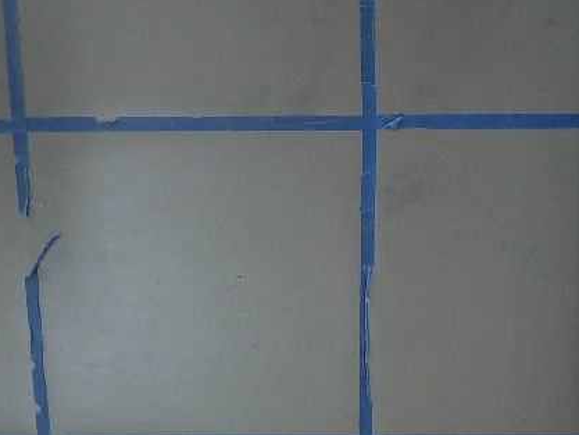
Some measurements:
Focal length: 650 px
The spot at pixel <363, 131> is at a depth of 454 millimeters.
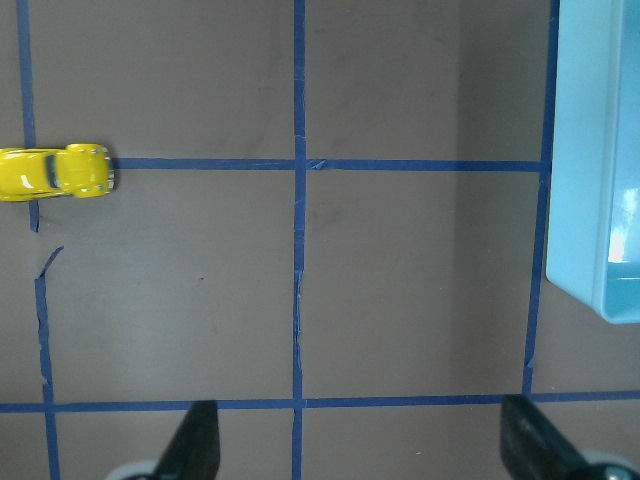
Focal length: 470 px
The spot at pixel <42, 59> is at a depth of 409 millimeters.
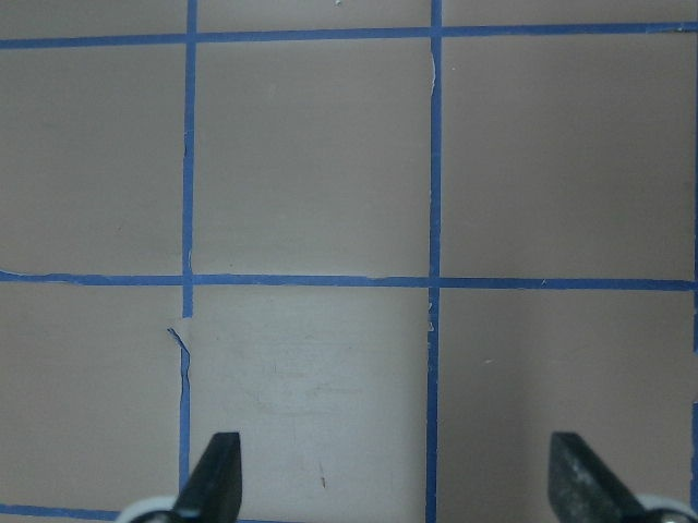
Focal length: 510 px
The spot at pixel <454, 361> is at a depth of 479 millimeters.
